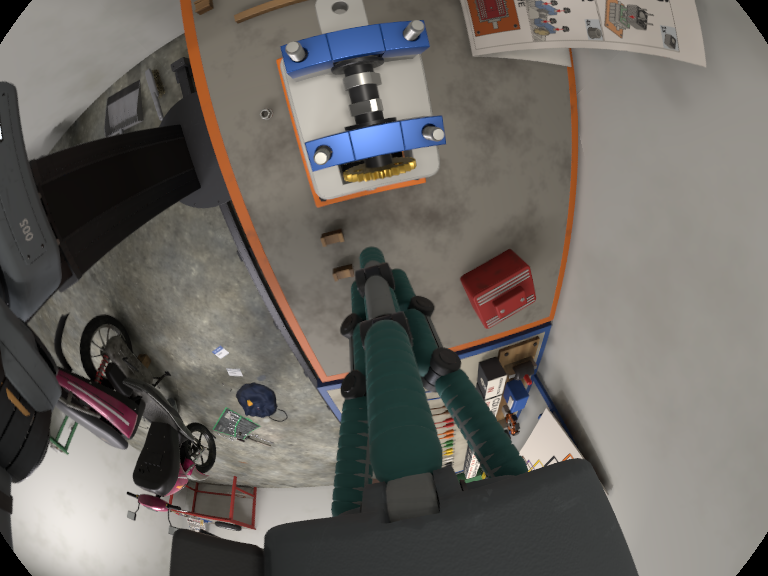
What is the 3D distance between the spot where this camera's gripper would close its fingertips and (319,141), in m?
0.094

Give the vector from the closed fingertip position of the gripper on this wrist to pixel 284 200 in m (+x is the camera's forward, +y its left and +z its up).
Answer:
(0.183, 0.138, 0.121)

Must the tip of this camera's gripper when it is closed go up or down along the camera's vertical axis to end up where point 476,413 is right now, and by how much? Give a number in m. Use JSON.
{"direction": "down", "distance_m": 0.054}

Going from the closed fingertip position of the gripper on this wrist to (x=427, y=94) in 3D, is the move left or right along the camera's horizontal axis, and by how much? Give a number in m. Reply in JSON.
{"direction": "right", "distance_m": 0.034}

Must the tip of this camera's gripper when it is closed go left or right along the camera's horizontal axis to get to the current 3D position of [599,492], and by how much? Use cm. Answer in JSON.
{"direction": "right", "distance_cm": 5.0}

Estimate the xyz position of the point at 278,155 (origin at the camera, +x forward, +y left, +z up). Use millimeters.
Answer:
(322, 142, 179)

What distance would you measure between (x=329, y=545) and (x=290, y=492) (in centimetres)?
469.3

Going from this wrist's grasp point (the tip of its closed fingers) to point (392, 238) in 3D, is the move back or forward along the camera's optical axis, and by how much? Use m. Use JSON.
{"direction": "forward", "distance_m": 0.242}

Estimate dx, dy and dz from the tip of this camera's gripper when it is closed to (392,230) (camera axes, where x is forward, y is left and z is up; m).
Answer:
(0.234, -0.017, 0.084)

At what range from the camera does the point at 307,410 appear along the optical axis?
6.594 feet

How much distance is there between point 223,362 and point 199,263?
0.766 m

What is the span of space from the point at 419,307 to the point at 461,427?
0.226 ft

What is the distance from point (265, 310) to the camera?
141.7cm

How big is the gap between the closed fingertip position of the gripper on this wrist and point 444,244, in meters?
0.287

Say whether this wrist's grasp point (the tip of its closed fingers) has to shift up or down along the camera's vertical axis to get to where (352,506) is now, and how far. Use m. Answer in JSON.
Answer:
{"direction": "down", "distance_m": 0.086}

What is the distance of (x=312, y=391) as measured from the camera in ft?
6.131

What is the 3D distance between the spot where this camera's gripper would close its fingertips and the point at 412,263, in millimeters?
279

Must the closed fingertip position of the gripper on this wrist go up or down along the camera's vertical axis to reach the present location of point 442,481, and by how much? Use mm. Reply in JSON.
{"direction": "down", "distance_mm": 37}

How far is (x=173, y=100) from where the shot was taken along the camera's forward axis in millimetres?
738

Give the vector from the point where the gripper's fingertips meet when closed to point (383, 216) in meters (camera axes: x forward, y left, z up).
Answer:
(0.219, -0.003, 0.102)
